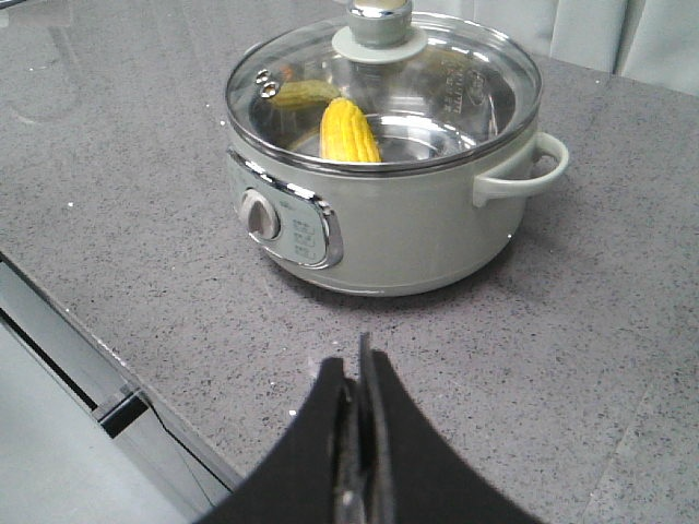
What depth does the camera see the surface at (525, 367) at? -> 38 cm.
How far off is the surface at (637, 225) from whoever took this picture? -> 48 cm.
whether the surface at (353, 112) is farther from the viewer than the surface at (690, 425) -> Yep.
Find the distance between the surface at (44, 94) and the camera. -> 72 cm.
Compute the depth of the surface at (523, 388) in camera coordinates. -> 37 cm.
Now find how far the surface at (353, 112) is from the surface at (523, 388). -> 27 cm.
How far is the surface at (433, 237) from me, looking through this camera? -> 37 cm.
